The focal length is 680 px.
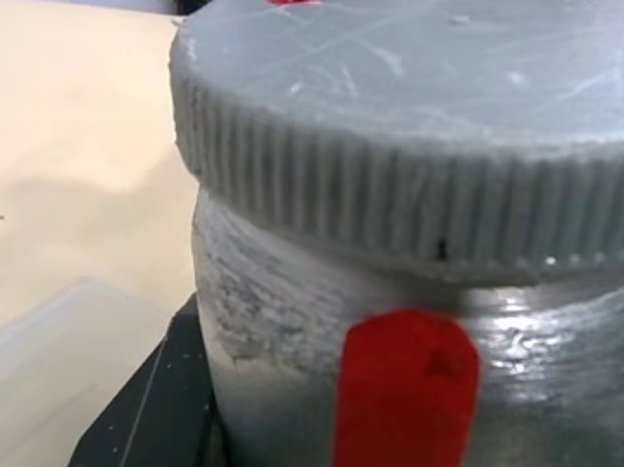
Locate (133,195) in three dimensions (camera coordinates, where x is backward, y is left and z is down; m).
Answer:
(-0.391, 0.100, -0.021)

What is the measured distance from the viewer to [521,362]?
53 millimetres

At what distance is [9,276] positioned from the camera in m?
0.32

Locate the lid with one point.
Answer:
(468,131)

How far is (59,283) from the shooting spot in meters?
0.32

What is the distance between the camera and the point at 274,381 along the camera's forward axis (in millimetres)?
58

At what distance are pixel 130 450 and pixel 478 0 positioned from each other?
0.06 m

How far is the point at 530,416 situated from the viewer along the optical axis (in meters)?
0.05

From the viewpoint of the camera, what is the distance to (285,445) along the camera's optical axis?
0.06 metres

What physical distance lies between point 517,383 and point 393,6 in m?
0.04

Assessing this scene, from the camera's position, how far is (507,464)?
5.4 centimetres

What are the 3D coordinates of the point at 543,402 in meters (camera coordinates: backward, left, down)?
(-0.053, -0.019, 0.014)

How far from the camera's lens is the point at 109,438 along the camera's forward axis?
63 mm

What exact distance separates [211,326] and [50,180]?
0.37 metres
